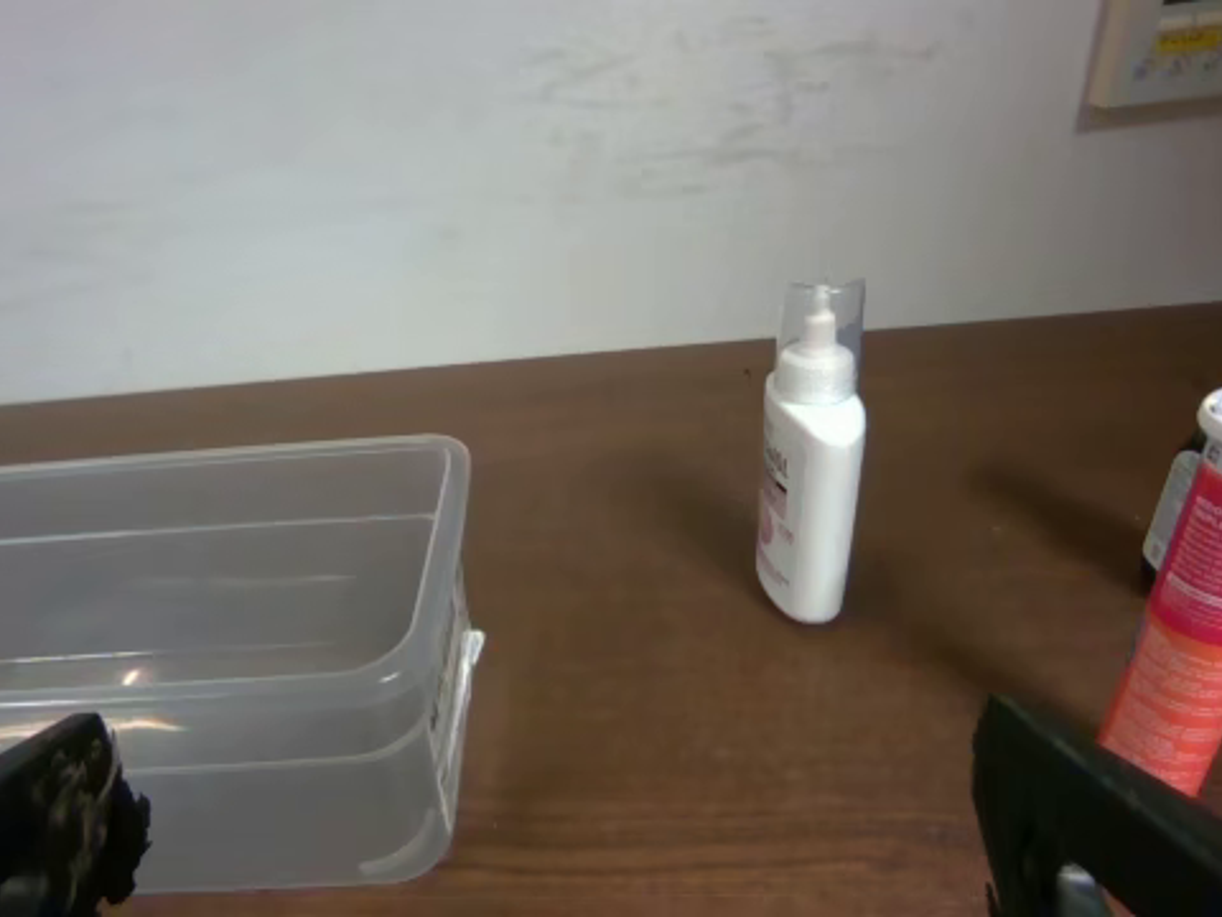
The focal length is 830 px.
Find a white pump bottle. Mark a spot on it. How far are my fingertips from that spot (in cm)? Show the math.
Where the fingertips would meet: pixel (510, 759), depth ≈ 9.5 cm
White pump bottle: pixel (810, 403), depth ≈ 30.4 cm
Forward = object depth - fingertip depth = 30.4 - 9.5 = 20.9 cm
Right of the fingertips ≈ 11.0 cm
Down from the fingertips ≈ -5.4 cm
Total distance = √(forward² + right² + down²) = √(20.9² + 11.0² + (-5.4)²) = 24.2 cm
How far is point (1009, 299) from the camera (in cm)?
59.8
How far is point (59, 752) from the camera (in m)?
0.084
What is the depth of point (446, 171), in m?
0.568
